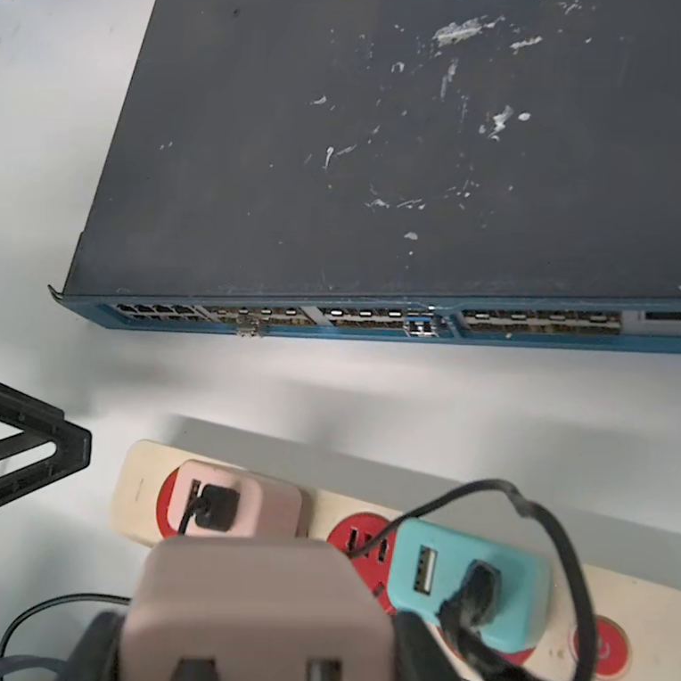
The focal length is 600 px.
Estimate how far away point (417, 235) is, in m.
0.264
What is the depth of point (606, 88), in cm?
24.7
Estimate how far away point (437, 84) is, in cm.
29.0
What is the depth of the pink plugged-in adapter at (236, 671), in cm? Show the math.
Physical span ≈ 3.7 cm
Edges: (118, 672), (394, 670)
Span in pixels = √((394 − 118)² + (672 − 670)²) = 276 px
Depth = focal length × physical span / span in pixels = 600 × 3.7 / 276 = 8.0 cm
